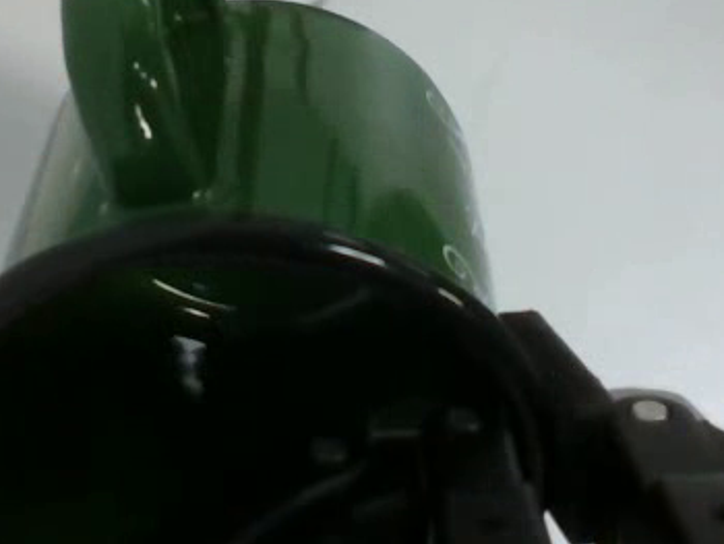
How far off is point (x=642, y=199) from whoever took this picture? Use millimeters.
454 mm
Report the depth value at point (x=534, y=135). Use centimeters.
45.1 cm
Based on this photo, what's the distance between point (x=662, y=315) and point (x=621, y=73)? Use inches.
3.5 in
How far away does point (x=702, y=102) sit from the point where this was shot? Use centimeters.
45.6 cm
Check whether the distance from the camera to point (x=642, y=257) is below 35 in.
yes
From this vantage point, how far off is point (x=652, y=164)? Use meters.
0.454 m
